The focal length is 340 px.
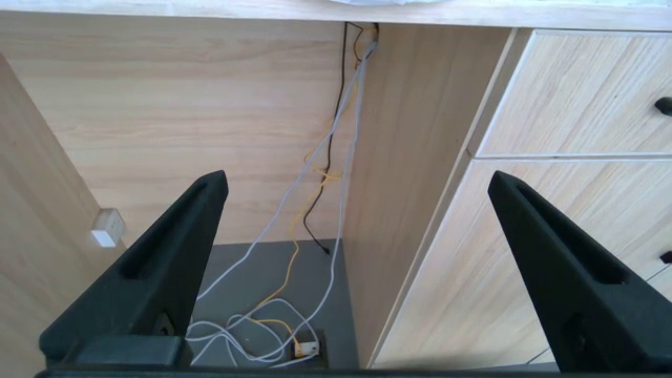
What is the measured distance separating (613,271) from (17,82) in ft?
3.303

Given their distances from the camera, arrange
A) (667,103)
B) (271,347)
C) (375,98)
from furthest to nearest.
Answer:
(271,347)
(375,98)
(667,103)

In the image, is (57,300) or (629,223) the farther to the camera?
(57,300)

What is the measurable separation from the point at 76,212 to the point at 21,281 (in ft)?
0.711

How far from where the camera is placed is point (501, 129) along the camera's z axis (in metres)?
0.341

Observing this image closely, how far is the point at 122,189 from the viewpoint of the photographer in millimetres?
985

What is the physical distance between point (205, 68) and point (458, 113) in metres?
0.592

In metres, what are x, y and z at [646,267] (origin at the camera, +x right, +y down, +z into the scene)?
(0.611, 0.124, 0.669)

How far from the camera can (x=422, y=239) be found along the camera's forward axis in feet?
1.610

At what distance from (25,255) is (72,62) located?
420mm

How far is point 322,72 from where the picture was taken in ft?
2.565

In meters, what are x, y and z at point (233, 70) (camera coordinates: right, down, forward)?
(-0.216, -0.289, 0.763)

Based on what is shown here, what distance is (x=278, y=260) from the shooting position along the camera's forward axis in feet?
3.831

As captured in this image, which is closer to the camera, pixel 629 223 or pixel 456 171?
pixel 456 171

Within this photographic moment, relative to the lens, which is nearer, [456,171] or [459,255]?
[456,171]

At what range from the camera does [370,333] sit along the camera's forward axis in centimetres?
84.1

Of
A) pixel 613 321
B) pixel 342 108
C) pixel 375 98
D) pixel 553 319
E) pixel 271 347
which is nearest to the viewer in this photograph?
pixel 613 321

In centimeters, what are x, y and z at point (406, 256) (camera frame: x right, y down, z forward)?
(12.1, 8.8, 55.7)

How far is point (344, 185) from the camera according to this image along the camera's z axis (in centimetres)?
104.2

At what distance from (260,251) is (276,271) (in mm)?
93

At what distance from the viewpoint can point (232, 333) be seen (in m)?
1.030

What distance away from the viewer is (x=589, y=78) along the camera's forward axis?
0.305m

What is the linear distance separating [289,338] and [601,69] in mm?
965
